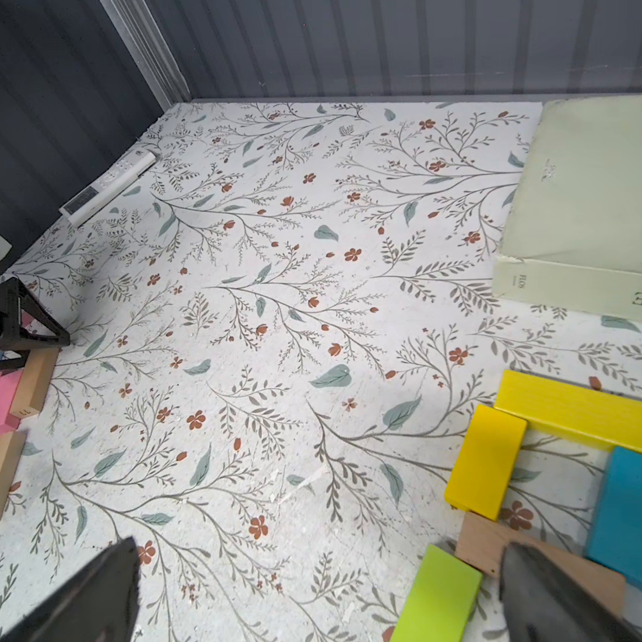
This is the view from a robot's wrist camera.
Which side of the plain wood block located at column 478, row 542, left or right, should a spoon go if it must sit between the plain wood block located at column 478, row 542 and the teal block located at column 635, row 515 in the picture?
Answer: Right.
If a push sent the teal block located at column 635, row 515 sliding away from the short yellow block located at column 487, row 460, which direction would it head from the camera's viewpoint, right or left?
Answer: Right.
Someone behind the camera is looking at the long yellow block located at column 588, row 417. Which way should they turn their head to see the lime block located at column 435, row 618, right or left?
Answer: Left.
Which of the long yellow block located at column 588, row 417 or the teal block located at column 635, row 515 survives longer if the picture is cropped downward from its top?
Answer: The teal block.
